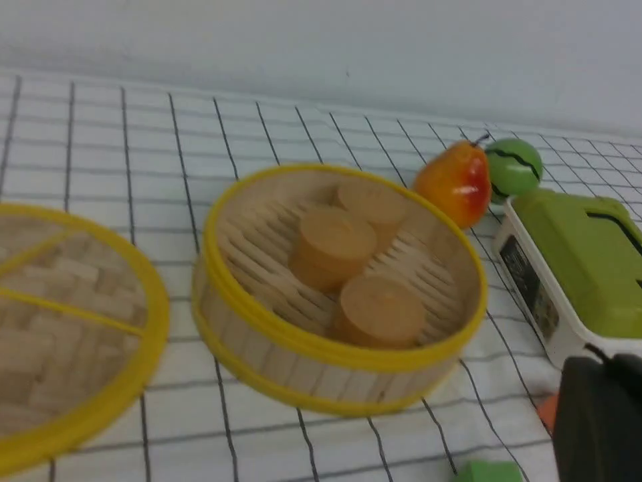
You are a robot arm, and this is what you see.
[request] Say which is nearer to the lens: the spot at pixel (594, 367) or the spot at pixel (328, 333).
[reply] The spot at pixel (594, 367)
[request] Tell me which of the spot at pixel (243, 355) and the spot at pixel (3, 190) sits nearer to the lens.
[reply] The spot at pixel (243, 355)
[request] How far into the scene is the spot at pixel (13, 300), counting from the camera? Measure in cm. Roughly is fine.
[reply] 37 centimeters
